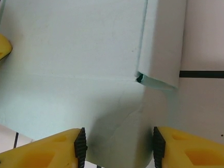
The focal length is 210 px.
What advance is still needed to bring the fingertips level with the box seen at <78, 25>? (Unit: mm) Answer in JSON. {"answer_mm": 48}
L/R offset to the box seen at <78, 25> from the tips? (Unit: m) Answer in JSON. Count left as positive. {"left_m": 0.023}
